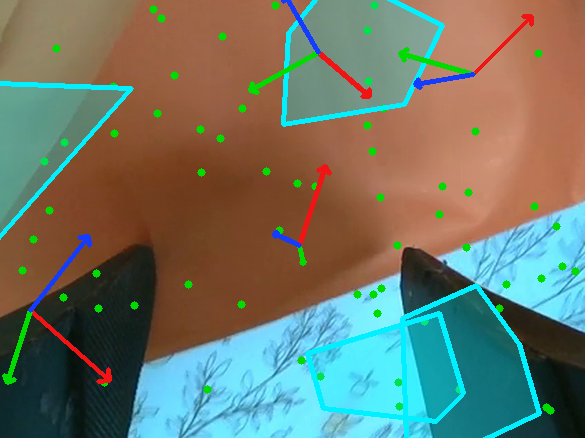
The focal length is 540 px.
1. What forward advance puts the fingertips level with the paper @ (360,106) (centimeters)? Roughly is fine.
4 cm more.
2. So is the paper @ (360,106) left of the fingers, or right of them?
Right, no doubt.
